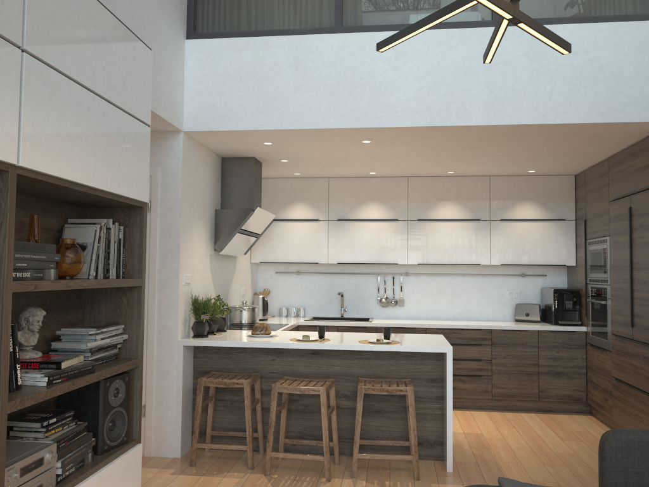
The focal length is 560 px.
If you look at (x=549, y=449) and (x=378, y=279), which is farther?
(x=378, y=279)

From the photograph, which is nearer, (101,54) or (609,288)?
(101,54)

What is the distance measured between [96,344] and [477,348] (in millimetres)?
4079

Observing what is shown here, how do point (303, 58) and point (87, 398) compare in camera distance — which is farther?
point (303, 58)

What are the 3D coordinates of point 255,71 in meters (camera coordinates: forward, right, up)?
(4.17, -0.51, 1.27)

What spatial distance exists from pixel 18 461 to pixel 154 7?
292 cm

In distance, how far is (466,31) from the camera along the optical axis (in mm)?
3994

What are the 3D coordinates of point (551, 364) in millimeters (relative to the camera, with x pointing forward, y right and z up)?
(5534, 2237, -1189)

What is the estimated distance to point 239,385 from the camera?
12.8 ft

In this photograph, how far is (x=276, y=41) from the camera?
4.16 meters

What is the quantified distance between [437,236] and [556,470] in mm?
2690

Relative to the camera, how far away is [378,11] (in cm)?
413

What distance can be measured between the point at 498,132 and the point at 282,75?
1641 mm

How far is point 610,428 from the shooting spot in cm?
499

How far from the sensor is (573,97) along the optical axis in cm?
388

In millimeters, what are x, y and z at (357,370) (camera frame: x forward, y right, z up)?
(4180, 247, -945)

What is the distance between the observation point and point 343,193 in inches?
242

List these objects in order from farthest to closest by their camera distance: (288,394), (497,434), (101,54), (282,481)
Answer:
(497,434), (288,394), (282,481), (101,54)

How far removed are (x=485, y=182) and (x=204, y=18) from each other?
10.8 feet

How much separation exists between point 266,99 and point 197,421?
2.36 meters

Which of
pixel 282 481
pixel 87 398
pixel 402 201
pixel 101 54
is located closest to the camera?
pixel 101 54

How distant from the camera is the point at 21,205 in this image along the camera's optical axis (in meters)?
2.36

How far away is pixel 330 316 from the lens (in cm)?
641
